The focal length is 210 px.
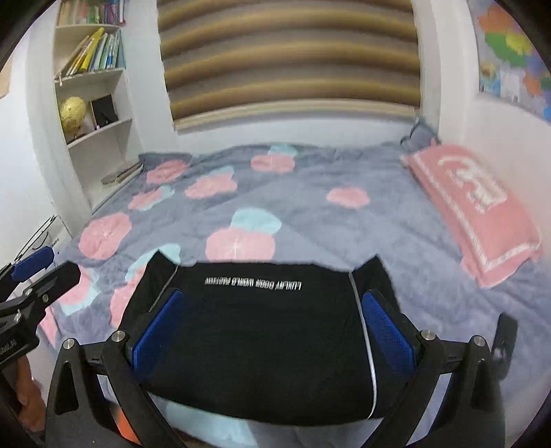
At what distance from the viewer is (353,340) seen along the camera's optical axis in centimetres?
27.9

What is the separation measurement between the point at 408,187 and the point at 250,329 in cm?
78.8

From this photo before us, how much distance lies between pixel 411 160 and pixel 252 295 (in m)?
0.919

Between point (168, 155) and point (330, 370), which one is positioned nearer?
point (330, 370)

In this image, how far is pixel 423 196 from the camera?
67.3cm

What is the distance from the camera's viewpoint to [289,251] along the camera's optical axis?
21.65 inches

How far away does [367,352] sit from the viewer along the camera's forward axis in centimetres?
25.5

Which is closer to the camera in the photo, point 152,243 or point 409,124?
point 152,243

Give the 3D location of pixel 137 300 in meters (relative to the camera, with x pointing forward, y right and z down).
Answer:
(0.349, -0.279, 0.147)

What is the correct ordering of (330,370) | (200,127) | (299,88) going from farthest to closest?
(200,127) > (299,88) > (330,370)

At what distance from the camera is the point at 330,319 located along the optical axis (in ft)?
1.025

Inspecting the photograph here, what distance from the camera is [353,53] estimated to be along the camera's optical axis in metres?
0.719

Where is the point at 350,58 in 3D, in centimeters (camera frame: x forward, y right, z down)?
(74.1, 36.8, -82.9)

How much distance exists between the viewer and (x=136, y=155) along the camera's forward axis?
3.914 ft

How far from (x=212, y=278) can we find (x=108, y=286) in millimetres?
396

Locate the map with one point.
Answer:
(513, 59)

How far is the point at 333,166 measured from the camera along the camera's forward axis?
91.8 cm

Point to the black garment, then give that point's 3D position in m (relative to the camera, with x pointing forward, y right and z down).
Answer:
(255, 345), at (0.281, -0.029, 0.174)

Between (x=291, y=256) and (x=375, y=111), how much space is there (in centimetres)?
90.8
